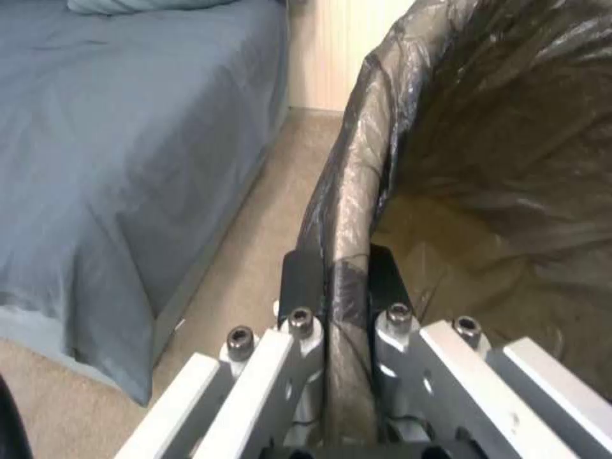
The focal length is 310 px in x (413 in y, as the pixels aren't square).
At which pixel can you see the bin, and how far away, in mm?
(348,210), 112 mm

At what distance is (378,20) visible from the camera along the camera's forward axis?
823mm

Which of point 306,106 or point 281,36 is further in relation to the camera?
point 306,106

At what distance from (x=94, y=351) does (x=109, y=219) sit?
0.126 meters

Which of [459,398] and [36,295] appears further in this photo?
[36,295]

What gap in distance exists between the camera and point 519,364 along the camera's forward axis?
78 mm

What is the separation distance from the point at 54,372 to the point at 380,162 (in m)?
0.719

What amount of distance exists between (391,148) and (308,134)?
861mm

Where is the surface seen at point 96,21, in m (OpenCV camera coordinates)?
(-0.503, -0.380, 0.738)

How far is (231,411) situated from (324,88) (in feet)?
3.202

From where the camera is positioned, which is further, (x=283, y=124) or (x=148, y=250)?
(x=283, y=124)

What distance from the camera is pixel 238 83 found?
1.940 ft

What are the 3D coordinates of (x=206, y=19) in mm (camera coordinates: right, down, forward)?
(-219, -351, 680)

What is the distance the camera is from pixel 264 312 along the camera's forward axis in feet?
2.010

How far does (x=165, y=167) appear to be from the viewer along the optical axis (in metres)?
0.436

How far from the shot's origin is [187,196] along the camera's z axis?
0.481m

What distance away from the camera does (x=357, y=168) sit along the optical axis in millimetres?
116

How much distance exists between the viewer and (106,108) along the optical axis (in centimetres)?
47.5
